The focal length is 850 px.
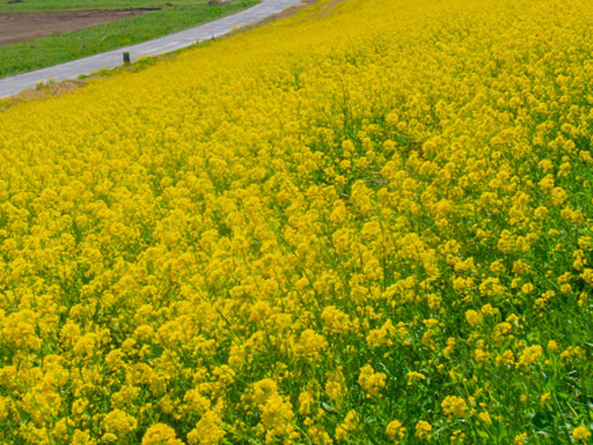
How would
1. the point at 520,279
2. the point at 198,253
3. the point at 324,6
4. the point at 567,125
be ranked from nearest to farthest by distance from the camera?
the point at 520,279, the point at 198,253, the point at 567,125, the point at 324,6

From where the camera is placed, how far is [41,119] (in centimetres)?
1845

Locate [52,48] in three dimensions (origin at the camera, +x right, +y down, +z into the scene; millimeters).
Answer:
(-14858, -10635, 51006)

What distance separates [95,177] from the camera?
1128cm

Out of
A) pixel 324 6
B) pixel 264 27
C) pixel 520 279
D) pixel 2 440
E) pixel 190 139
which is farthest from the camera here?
pixel 324 6

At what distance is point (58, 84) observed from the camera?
110ft

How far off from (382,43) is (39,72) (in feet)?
87.2

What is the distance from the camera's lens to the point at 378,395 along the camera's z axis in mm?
4947

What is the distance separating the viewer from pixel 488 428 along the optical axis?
4489mm

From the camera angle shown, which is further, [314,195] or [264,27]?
[264,27]

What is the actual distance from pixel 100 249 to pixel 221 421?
149 inches

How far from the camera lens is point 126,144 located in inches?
517

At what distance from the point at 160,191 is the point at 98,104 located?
9.06 meters

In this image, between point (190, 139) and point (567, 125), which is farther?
point (190, 139)

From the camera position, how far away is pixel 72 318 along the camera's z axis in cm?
671

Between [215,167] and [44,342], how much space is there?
471 cm

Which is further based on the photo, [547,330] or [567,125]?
[567,125]

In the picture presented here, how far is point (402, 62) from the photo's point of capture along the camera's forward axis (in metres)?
15.2

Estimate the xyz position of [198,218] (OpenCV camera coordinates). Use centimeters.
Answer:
(-99, -5, 857)

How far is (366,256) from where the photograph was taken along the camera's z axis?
6.39 m

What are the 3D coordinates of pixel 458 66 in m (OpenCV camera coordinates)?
(2.66, -2.57, 13.98)

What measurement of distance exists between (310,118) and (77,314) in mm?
6543

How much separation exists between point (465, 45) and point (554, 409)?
41.1ft
